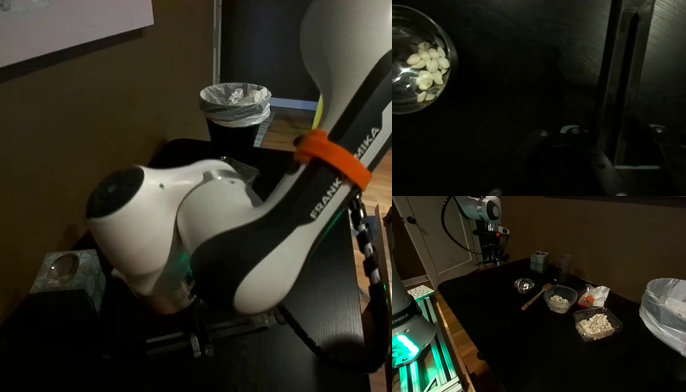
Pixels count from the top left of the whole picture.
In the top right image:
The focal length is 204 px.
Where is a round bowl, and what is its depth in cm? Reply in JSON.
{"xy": [401, 92], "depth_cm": 27.2}
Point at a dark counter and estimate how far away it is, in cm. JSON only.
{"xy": [515, 42], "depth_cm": 29.1}
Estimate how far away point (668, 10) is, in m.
0.285
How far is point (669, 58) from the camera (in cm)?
29.3
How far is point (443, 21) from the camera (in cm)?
28.8
